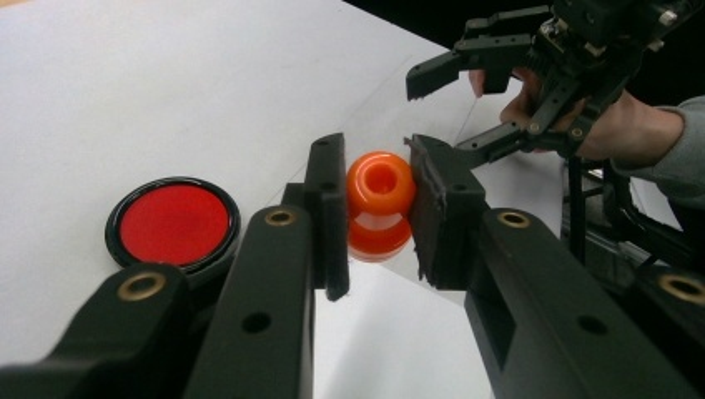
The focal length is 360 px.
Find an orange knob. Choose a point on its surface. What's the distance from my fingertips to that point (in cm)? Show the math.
Where the fingertips would meet: at (368, 184), depth ≈ 10.8 cm
Orange knob: at (379, 180), depth ≈ 10.7 cm
Ahead = object depth - fingertip depth = 10.7 - 10.8 = -0.1 cm
Right of the fingertips ≈ 0.3 cm
Down from the fingertips ≈ -0.1 cm
Straight-line distance = √(ahead² + right² + down²) = √((-0.1)² + 0.3² + (-0.1)²) = 0.3 cm
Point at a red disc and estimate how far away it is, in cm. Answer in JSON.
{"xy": [175, 221], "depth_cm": 20.1}
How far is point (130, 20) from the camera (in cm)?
33.3
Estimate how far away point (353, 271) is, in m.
0.22
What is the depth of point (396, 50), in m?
0.43
